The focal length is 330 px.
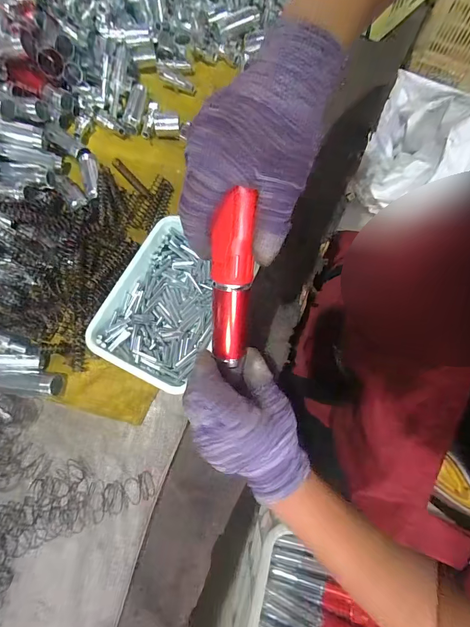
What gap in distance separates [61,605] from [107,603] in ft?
0.139

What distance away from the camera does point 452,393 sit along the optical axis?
0.212 metres

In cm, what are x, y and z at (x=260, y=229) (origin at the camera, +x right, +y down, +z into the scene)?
(1.7, -5.4, 21.2)

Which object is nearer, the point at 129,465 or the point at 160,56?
the point at 129,465

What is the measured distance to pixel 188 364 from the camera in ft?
1.111

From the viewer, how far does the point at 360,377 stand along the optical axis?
28.1 cm

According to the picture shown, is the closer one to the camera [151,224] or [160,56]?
[151,224]

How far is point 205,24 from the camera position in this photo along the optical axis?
18.97 inches

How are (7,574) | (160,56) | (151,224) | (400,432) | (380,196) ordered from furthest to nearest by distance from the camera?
(380,196)
(160,56)
(151,224)
(7,574)
(400,432)

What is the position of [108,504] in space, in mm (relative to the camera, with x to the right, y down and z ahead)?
(-123, 185, 316)

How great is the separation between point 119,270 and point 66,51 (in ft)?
1.034

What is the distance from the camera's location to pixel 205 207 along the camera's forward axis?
0.196m

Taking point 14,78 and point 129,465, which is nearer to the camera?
point 129,465

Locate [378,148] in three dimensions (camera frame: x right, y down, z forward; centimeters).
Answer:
(39.3, -45.0, 89.9)

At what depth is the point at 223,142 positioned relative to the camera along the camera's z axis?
0.588ft

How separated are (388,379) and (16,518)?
0.365 metres

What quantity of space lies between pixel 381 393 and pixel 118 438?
0.261m

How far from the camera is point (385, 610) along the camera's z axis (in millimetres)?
271

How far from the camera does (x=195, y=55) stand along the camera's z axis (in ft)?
1.624

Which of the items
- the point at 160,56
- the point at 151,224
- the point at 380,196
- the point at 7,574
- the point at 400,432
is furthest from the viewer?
the point at 380,196

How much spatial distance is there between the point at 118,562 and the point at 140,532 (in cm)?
3.1

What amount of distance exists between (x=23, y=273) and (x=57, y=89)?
25.4 centimetres

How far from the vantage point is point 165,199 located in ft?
1.422
